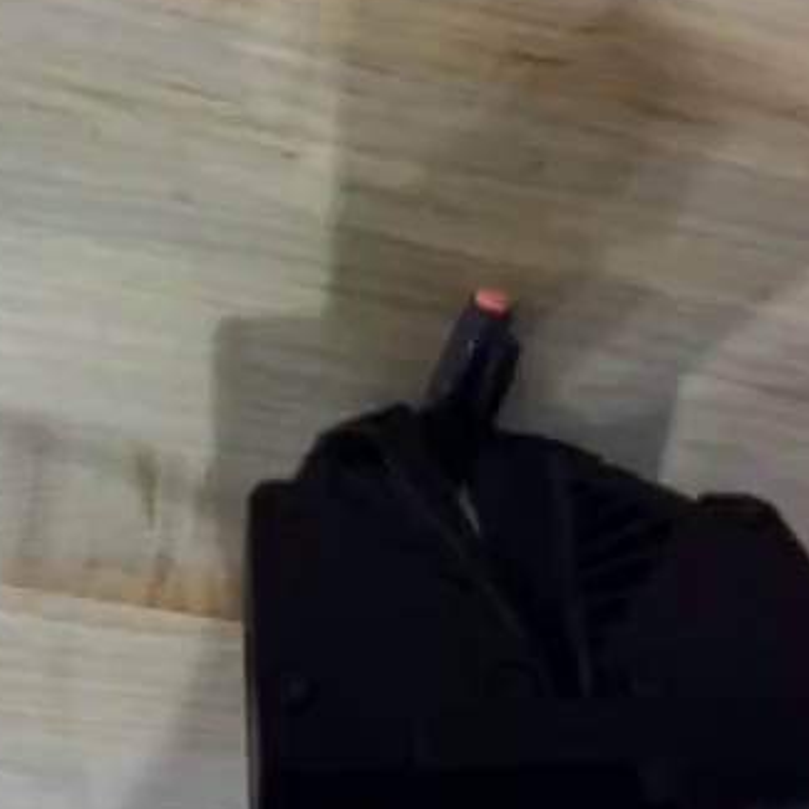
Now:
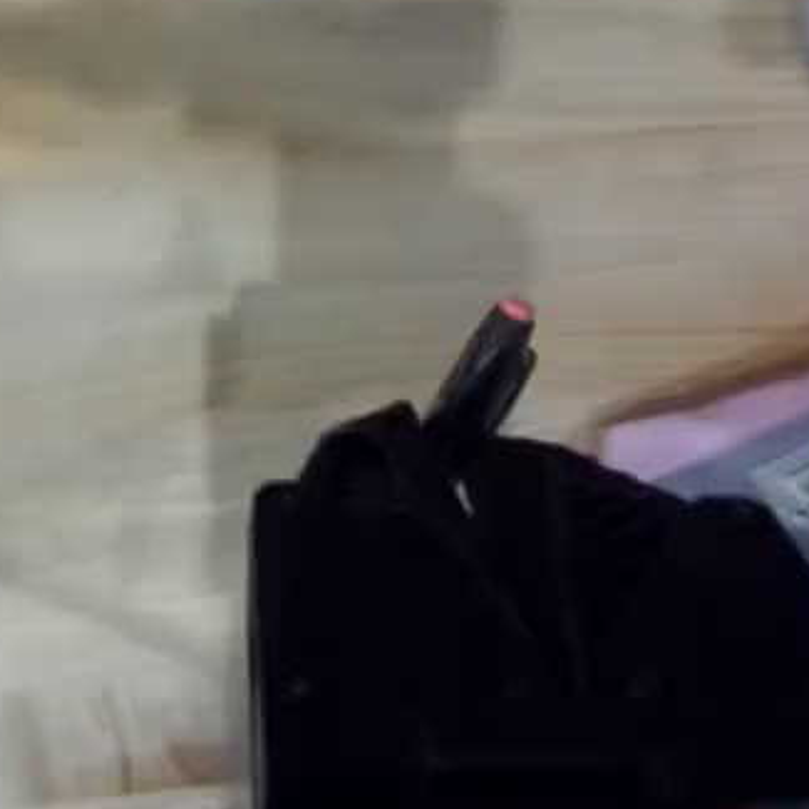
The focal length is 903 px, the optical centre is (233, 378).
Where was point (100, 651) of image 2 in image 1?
[186, 408]
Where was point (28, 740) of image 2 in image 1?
[30, 502]
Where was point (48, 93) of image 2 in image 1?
out of view
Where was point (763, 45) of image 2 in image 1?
out of view
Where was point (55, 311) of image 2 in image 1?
out of view
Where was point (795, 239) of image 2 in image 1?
out of view
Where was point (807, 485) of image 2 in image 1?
out of view
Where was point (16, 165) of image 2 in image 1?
out of view
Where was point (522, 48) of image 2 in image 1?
out of view
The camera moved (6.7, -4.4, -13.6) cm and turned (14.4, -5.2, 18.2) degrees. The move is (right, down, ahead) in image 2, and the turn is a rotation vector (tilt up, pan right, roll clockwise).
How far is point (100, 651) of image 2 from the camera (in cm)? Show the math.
Match in image 1: (186, 408)
Lens distortion: small
Corrected for the turn = (186, 408) rotated by (-14.4, 5.2, -18.2) degrees = (316, 639)
Shift in x = 316 - 100 = 216 px
Pixels from centre = 316 - 233 = 83 px
Depth = (focal length * move right - pixels from centre * move ahead) / shift = (903 * 6.7 - 83 * (-13.6)) / 216 = (6050.1 - (-1128.8)) / 216 = 7178.9 / 216 = 33.2 cm
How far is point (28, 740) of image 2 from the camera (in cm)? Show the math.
Match in image 1: (30, 502)
Lens distortion: small
Corrected for the turn = (30, 502) rotated by (-14.4, 5.2, -18.2) degrees = (190, 789)
Shift in x = 190 - 28 = 162 px
Pixels from centre = 190 - 233 = -43 px
Depth = (focal length * move right - pixels from centre * move ahead) / shift = (903 * 6.7 - (-43) * (-13.6)) / 162 = (6050.1 - 584.8) / 162 = 5465.3 / 162 = 33.7 cm
